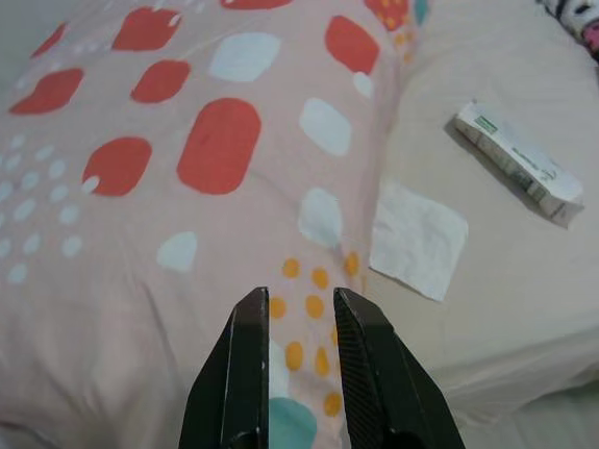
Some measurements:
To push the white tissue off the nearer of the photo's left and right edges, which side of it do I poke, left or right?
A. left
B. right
A

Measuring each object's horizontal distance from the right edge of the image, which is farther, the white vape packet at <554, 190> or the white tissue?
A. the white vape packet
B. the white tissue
B

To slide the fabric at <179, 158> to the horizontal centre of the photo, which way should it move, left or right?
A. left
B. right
B

